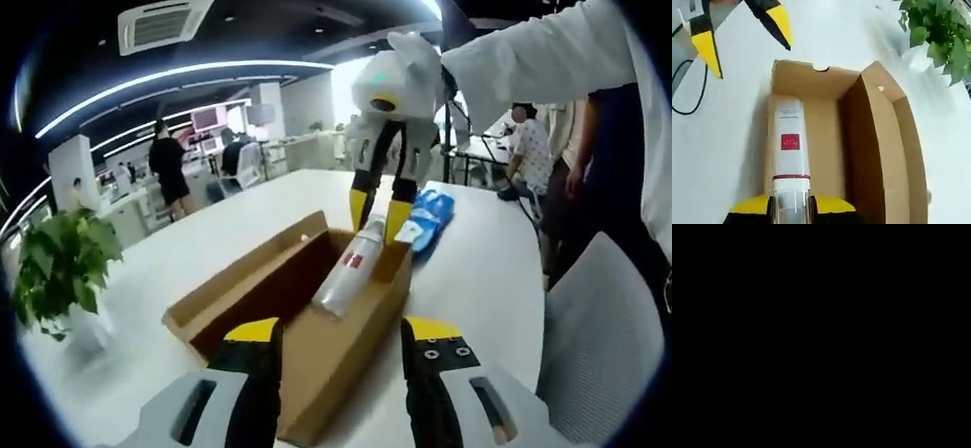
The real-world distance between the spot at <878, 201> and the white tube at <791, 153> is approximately 16 cm.
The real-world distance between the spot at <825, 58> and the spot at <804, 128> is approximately 32 cm.
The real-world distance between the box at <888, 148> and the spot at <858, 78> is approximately 13 cm.
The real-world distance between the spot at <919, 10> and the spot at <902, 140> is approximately 39 cm.
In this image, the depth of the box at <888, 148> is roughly 26 cm.
